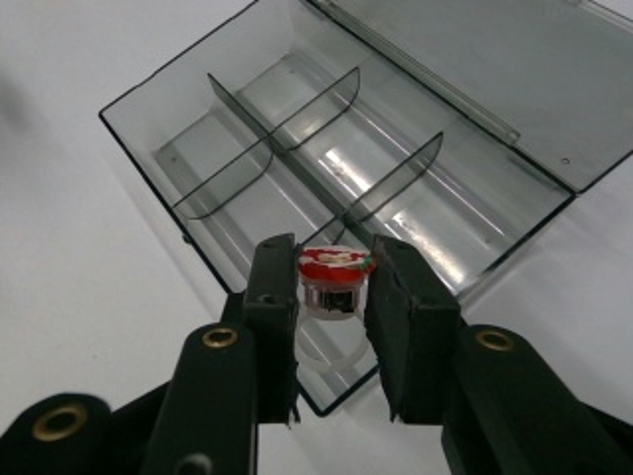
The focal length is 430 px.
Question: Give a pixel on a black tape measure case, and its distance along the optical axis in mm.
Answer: not in this picture

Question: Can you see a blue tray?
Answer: no

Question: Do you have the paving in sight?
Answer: no

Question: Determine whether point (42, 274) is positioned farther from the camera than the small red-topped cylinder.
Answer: yes

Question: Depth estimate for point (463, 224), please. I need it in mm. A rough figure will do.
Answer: around 207 mm

